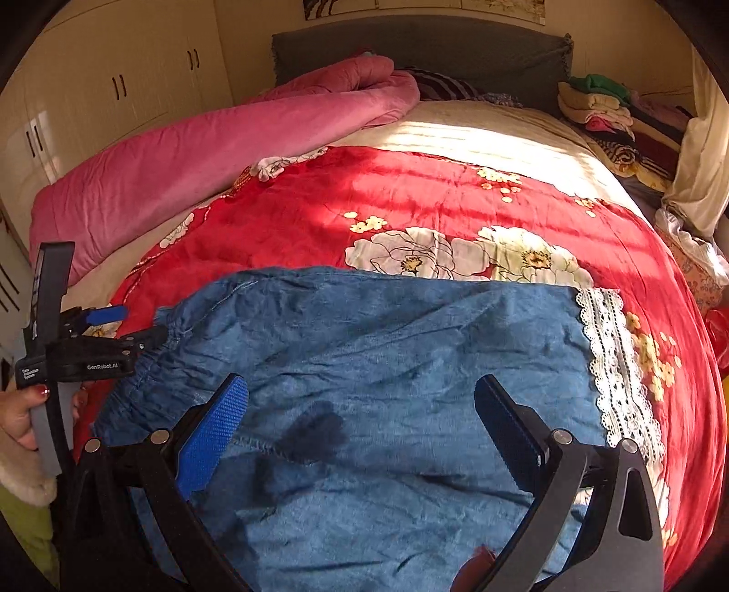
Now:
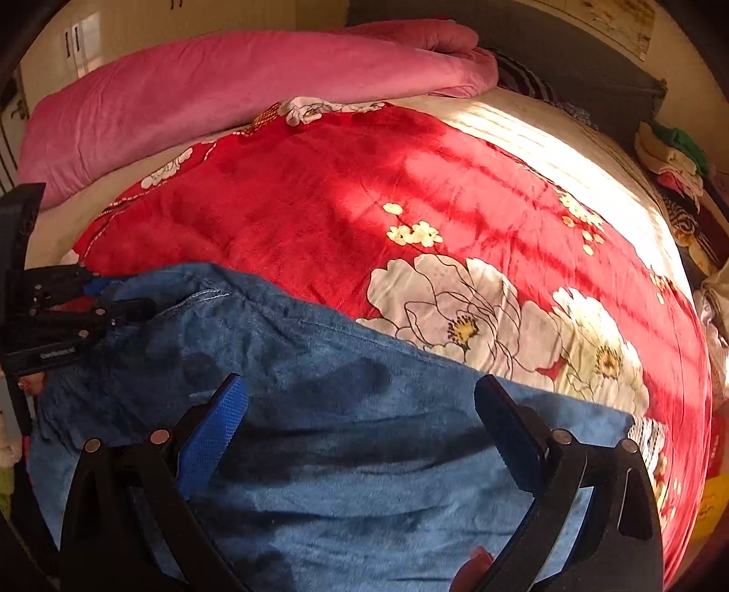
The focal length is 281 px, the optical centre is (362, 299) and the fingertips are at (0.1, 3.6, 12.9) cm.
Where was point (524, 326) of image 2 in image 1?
[455, 253]
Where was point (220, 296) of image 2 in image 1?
[252, 283]
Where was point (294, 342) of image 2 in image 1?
[308, 287]
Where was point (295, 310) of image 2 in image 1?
[304, 273]
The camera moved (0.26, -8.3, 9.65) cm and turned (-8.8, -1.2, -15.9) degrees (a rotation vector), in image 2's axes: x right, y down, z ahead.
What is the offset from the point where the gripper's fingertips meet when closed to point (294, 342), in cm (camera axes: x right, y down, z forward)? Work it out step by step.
Same point in image 1: (308, 287)
Lens distortion: small
Corrected for the turn = (308, 287) rotated by (8.8, 1.2, 15.9) degrees = (324, 230)
Parallax in y = 230 - 342 = -112 px
Pixels from centre = 230 - 299 = -69 px
Depth = (focal length × move down - pixels from centre × move ahead) / parallax = (281 × (-8.3) - (-69) × 9.65) / (-112) = (-2332.3 - (-665.85)) / (-112) = -1666.45 / (-112) = 14.9 cm
Right of the camera ≈ -3.7 cm
Down from the camera ≈ 2.4 cm
From the fingertips = (right, down, depth) - fingertips = (-3.7, 2.4, 14.9) - (0.1, 3.6, 12.9) = (-3.8, -1.2, 2.0) cm
Between the fingers? no
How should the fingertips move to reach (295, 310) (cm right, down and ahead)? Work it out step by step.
Same point in image 1: (304, 273)
Lens distortion: small
Corrected for the turn = (304, 273) rotated by (8.8, 1.2, 15.9) degrees = (324, 215)
Parallax in y = 215 - 310 = -95 px
Pixels from centre = 215 - 299 = -84 px
Depth = (focal length × move down - pixels from centre × move ahead) / parallax = (281 × (-8.3) - (-84) × 9.65) / (-95) = (-2332.3 - (-810.6)) / (-95) = -1521.7 / (-95) = 16.0 cm
Right of the camera = (x - centre x) × depth / focal length = (295 - 362) × 16.0 / 281 = -3.8 cm
Down from the camera = (y - centre y) × depth / focal length = (310 - 299) × 16.0 / 281 = 0.6 cm
From the fingertips = (right, down, depth) - fingertips = (-3.8, 0.6, 16.0) - (0.1, 3.6, 12.9) = (-3.9, -3.0, 3.1) cm
Between the fingers? no
